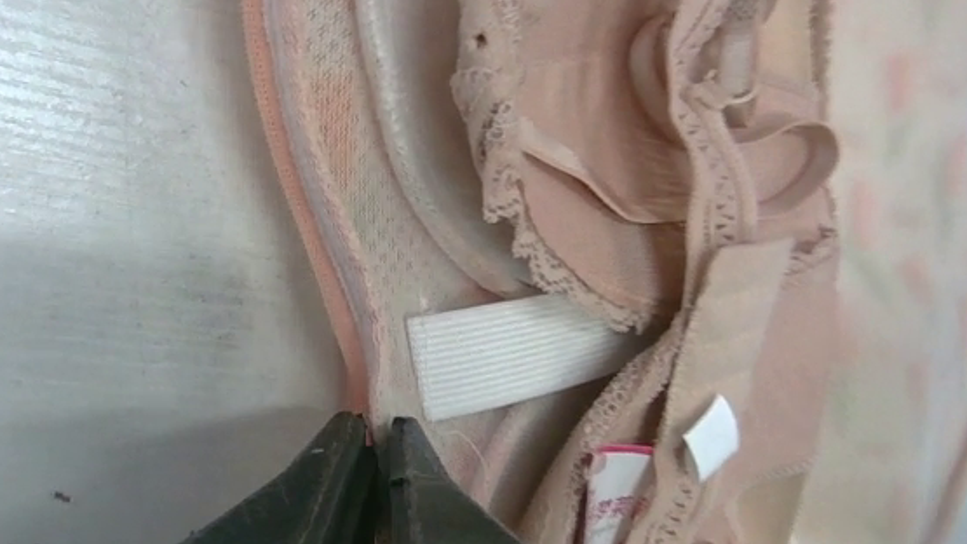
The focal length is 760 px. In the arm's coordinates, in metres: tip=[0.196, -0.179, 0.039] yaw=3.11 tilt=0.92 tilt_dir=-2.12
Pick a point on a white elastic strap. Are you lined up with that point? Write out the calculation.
White elastic strap: pixel (502, 353)
Spot straight below the gripper: (312, 403)
Gap right in the image ≈ 0.034 m
Gap up in the image ≈ 0.013 m
Image right, in the arm's axes = (cos(yaw), sin(yaw)) = (cos(3.11), sin(3.11)) = (-1.000, 0.032)
Image up, in the arm's axes = (-sin(yaw), cos(yaw)) = (-0.032, -1.000)
Move = gap right · image right + gap up · image up = 0.034 · (-1.000, 0.032) + 0.013 · (-0.032, -1.000) = (-0.034, -0.012) m
Target = tip + move = (0.196, -0.179) + (-0.034, -0.012) = (0.162, -0.191) m
Length of the move = √((-0.034)² + (-0.012)²) = 0.036 m
Lined up (within 0.02 m)? 0.036 ≥ 0.02, so no
